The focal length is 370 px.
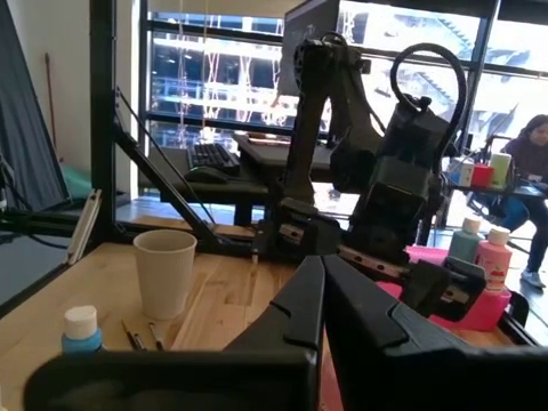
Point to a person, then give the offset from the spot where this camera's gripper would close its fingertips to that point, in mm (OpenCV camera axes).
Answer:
(531,154), offset (1789, -374, 2394)

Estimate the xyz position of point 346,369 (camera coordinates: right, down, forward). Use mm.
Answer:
(16, 35, 79)

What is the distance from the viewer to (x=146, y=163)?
0.710 metres

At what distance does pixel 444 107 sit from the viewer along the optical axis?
340.9 centimetres

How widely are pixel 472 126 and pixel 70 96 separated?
3.646 metres

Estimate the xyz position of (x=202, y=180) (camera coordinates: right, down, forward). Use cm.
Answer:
(-19.3, -6.7, 102.4)

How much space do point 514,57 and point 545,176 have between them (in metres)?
1.575

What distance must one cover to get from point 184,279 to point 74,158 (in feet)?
11.080

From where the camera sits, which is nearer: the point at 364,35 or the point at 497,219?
the point at 497,219

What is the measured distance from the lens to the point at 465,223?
0.595 metres

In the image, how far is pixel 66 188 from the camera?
3.240 m

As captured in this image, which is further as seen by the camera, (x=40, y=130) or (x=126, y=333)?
(x=40, y=130)

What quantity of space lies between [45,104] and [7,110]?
0.739 metres

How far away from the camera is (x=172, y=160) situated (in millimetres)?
1214

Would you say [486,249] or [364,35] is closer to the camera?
[486,249]

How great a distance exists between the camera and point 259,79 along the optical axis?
11.221 feet

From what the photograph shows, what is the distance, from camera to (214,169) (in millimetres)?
1077

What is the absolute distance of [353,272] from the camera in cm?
9.0
